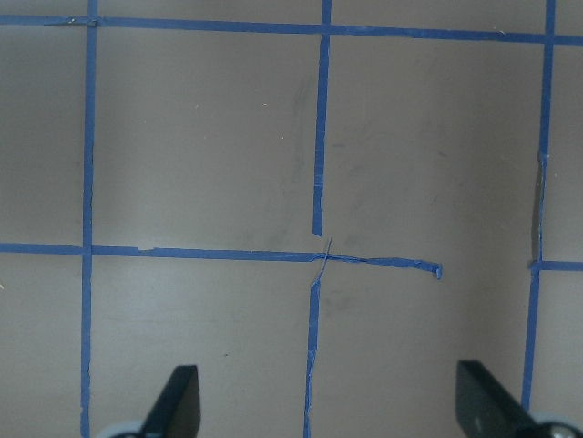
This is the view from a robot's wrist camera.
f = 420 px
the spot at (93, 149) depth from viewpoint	0.443 m
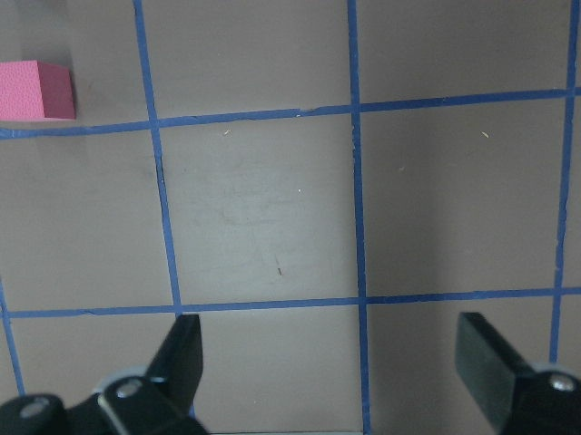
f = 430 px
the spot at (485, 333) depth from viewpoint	0.125 m
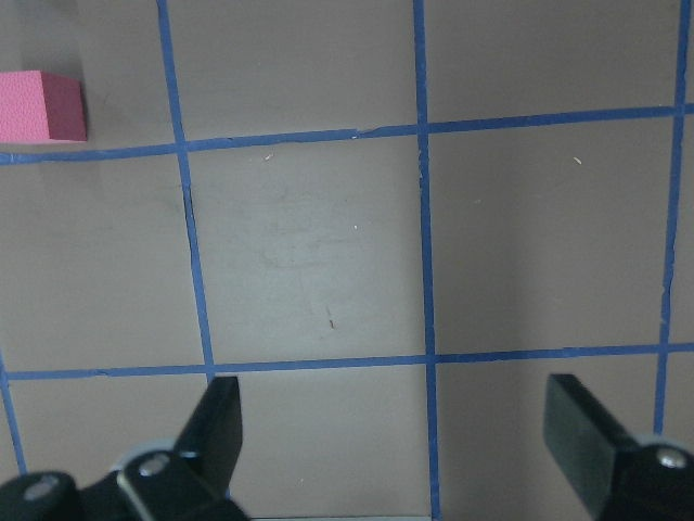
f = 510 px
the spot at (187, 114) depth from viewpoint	0.497 m
